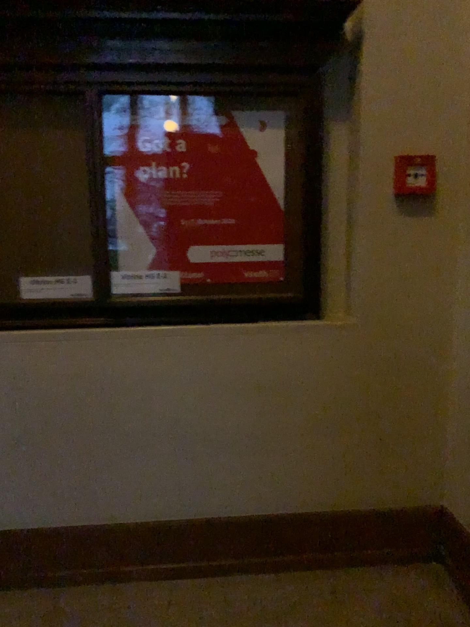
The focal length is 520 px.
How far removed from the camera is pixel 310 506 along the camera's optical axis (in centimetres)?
202

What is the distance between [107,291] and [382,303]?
100 cm

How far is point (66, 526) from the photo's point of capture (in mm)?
1960

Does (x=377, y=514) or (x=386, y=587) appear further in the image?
(x=377, y=514)

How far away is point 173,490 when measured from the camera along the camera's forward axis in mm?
1974

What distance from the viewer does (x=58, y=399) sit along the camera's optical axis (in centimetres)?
188

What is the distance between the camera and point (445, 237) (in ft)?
6.22

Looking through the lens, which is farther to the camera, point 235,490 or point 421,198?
point 235,490

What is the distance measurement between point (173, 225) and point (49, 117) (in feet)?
1.90

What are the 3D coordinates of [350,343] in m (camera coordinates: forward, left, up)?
(1.94, -0.43, -0.14)

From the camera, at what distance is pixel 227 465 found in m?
1.98

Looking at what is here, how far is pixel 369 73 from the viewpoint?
5.94 ft

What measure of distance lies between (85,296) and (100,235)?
0.23m

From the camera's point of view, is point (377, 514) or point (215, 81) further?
point (377, 514)

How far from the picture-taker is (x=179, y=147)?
1.90m

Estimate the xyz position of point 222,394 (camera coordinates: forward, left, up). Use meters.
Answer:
(1.93, 0.04, -0.33)

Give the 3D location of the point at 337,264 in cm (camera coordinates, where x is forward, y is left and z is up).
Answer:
(204, -41, 17)

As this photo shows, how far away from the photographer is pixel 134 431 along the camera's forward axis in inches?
75.6

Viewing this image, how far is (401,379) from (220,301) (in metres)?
0.75

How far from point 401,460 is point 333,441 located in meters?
0.29

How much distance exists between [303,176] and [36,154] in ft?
3.17
